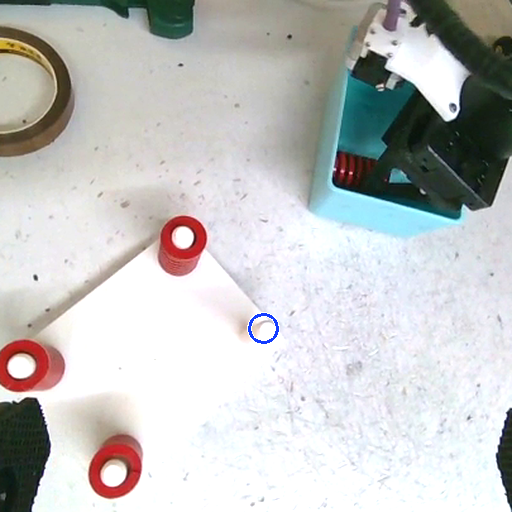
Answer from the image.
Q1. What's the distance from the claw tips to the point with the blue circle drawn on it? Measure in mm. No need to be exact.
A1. 260mm

